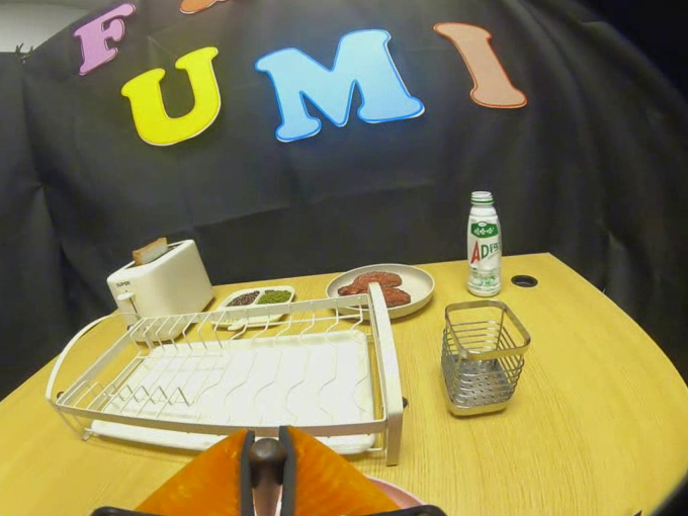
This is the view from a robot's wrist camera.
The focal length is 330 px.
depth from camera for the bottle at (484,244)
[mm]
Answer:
528 mm.
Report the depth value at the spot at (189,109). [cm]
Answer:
70.9 cm.
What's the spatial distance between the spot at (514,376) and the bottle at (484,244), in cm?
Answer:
29.9 cm.
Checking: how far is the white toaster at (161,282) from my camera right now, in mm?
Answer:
529 mm.
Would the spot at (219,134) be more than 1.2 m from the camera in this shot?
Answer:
No.
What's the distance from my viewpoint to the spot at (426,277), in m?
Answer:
0.630 m.
